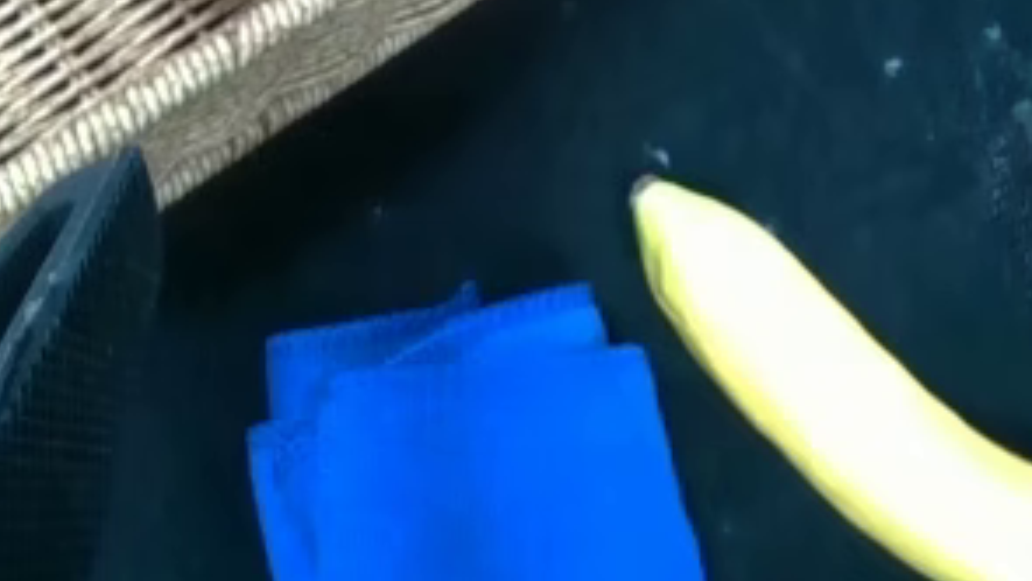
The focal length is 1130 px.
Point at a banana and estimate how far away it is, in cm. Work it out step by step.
Position in the image: (1005, 530)
Edge pixels: (828, 499), (919, 384)
Apparent size = √((919 − 828)² + (499 − 384)²) = 147 px
Real size ≈ 3.5 cm
Distance = focal length × real size ÷ apparent size = 1130 × 3.5 ÷ 147 = 26.9 cm
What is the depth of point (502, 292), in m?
0.285
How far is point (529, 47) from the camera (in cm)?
30.4
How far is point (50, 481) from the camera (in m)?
0.091
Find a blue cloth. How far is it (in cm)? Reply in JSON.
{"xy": [470, 502], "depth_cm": 23.3}
